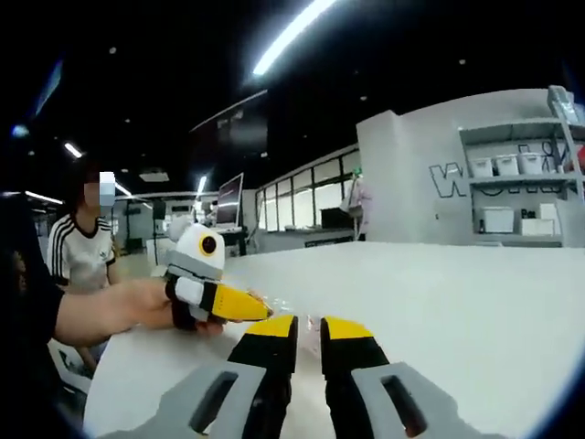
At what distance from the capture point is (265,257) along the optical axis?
808 millimetres

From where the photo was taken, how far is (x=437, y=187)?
2126 millimetres

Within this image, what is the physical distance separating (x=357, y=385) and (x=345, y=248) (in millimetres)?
948

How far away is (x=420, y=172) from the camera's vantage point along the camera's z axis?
2.29 metres

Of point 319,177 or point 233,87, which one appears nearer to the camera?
point 233,87

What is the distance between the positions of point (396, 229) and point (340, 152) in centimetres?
212.9

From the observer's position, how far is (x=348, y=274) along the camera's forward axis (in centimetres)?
48.7

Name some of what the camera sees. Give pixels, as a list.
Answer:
- bag (274, 305)

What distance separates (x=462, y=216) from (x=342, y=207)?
5.922 ft

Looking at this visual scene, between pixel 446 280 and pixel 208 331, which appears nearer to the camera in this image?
pixel 208 331

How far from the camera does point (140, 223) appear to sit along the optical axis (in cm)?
392.5

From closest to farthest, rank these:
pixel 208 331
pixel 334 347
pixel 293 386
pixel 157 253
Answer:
pixel 334 347 → pixel 293 386 → pixel 208 331 → pixel 157 253

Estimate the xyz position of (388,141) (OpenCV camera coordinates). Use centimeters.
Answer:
(131.3, -133.3, 257.6)

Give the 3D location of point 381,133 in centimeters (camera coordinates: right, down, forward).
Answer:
(123.5, -148.7, 264.6)

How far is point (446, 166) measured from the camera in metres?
1.98

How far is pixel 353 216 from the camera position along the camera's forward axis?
290.3cm

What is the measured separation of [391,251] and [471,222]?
78.40 inches

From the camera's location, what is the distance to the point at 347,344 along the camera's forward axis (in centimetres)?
7.4
